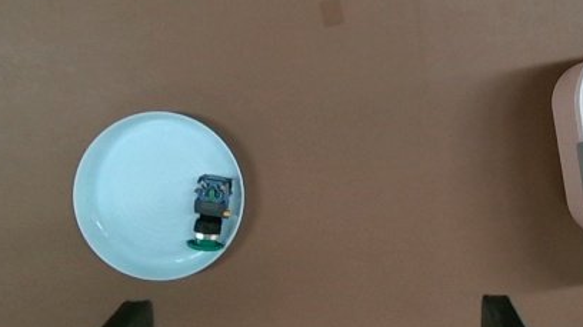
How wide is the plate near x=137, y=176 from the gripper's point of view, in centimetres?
Looks like 18.4 centimetres.
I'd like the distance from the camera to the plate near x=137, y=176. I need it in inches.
It's roughly 24.2 inches from the lens.
